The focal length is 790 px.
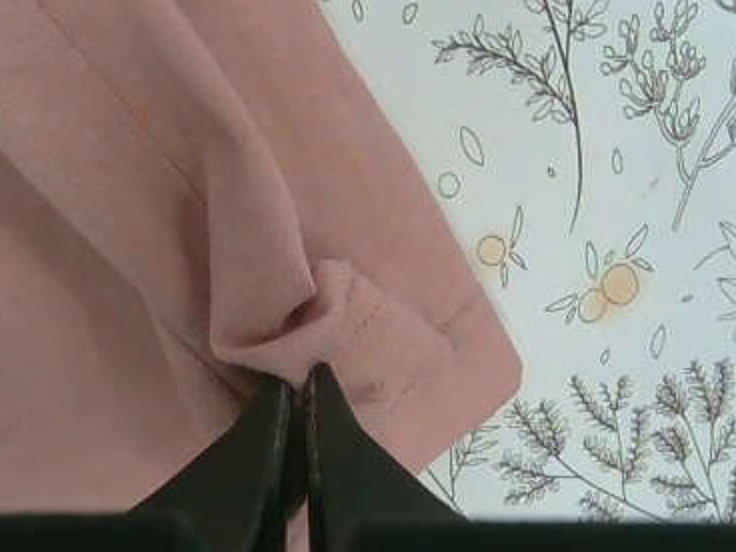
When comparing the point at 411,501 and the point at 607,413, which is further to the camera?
the point at 607,413

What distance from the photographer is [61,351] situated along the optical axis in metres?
0.184

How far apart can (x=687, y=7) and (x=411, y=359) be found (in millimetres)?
123

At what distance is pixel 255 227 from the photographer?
0.493 feet

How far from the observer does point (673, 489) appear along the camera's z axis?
257 mm

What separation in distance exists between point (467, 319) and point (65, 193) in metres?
0.108

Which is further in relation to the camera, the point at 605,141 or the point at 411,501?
the point at 605,141

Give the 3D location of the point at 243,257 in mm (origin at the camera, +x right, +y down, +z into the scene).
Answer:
(-24, -4, 149)

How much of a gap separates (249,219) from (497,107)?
81mm

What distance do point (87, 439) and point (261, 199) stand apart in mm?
85

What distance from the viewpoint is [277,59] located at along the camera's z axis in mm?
178

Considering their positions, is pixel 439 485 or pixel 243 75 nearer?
pixel 243 75

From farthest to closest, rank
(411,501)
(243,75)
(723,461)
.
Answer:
1. (723,461)
2. (243,75)
3. (411,501)

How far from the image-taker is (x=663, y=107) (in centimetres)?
21.6

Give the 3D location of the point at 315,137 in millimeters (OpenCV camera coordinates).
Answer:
(-13, -33, 185)

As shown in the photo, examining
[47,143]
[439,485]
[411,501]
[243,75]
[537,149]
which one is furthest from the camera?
[439,485]

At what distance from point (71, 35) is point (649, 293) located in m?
0.169

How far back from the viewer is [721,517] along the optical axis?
0.267 metres

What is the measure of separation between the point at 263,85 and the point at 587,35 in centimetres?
8.5

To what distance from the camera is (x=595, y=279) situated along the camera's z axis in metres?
0.225

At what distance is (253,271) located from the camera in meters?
0.148

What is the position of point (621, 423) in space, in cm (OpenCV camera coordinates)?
(7.6, 4.4, 24.3)

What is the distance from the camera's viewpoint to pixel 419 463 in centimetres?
21.9
